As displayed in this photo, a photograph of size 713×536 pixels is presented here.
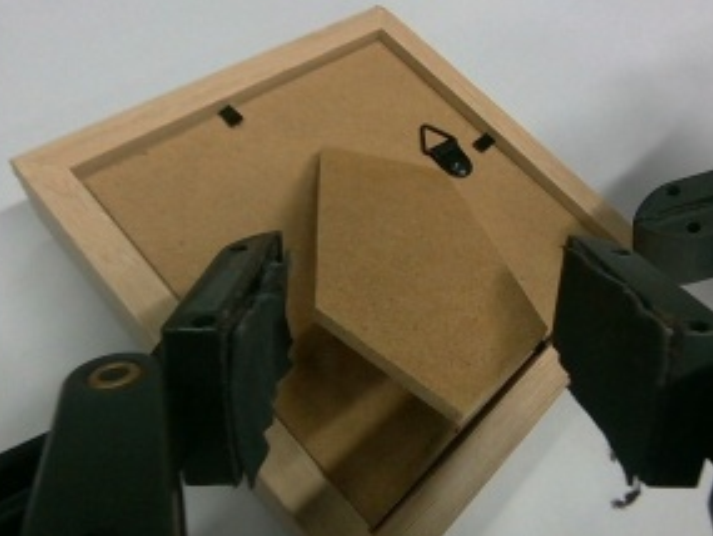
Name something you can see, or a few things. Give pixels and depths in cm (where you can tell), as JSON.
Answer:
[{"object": "hinged cardboard stand", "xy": [406, 231], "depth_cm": 11.4}, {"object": "black hanger", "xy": [451, 151]}]

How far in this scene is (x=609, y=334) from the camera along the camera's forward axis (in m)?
0.080

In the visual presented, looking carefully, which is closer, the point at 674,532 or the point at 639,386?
the point at 639,386

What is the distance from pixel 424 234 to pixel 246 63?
0.075 meters

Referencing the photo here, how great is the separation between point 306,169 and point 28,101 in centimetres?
9.4

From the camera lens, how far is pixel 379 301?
0.311ft

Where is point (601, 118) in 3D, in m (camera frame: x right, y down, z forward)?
(0.101, -0.062, 0.219)

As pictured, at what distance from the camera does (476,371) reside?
86mm

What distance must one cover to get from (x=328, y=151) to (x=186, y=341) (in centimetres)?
8.4

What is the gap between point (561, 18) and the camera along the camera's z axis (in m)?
0.248

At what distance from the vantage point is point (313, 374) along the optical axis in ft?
0.375

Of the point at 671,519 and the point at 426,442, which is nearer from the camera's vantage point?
the point at 426,442

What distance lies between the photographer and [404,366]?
0.276ft

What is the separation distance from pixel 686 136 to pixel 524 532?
182 mm

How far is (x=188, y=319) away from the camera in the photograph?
6.9 centimetres

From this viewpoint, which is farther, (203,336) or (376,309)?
(376,309)

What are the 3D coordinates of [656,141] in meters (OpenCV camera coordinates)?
(0.125, -0.053, 0.219)

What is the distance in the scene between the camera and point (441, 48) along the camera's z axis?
219mm
